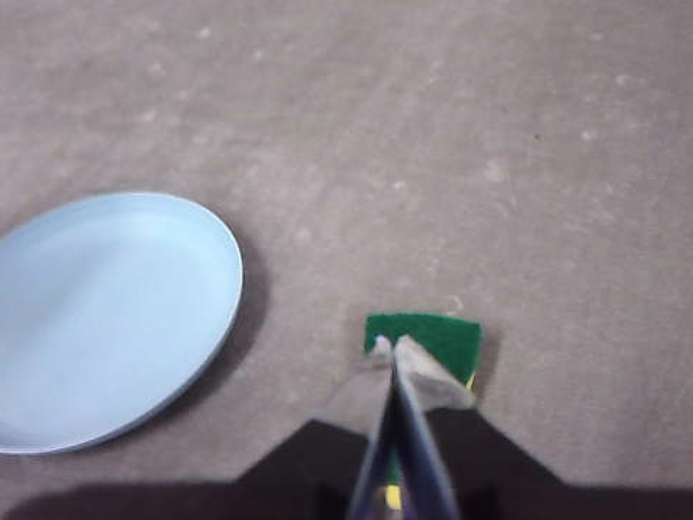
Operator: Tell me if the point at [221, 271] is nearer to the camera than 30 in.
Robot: Yes
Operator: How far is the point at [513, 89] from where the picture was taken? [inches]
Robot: Roughly 22.0 in.
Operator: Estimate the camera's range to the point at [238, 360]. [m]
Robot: It's about 0.414 m away.
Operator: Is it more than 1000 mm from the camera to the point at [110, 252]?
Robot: No
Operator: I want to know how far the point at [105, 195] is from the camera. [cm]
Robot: Depth: 49.9 cm.
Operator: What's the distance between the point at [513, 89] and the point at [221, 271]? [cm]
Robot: Roughly 30.3 cm in a straight line.
